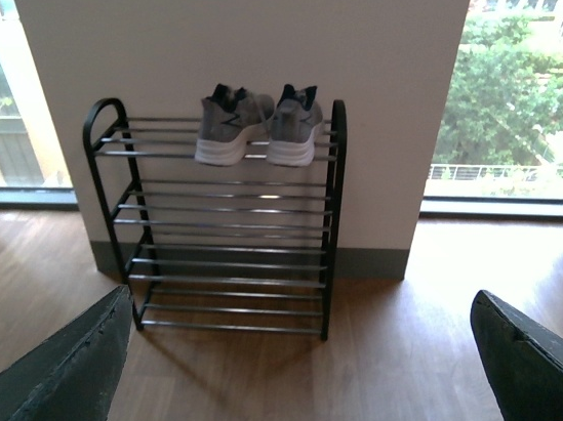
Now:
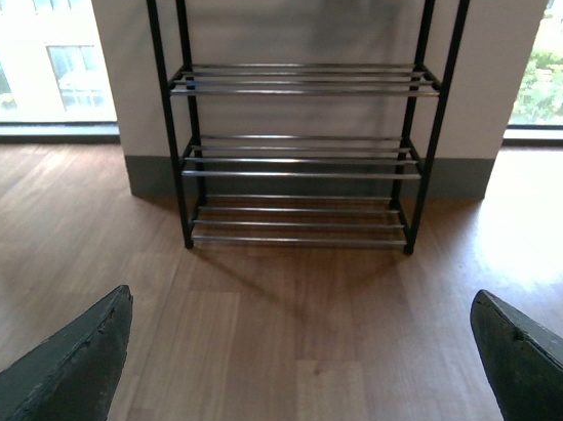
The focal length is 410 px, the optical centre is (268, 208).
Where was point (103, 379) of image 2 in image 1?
on the gripper
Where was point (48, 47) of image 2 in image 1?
hidden
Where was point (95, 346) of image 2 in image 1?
on the gripper
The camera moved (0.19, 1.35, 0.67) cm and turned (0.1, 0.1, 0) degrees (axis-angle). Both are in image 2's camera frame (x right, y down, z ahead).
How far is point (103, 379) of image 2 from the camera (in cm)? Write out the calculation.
In image 1: it moves with the camera, so can't triangulate
Depth by eye: about 8.3 cm
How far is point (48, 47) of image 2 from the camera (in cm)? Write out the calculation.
In image 1: hidden, so can't triangulate
Depth by eye: about 137.3 cm
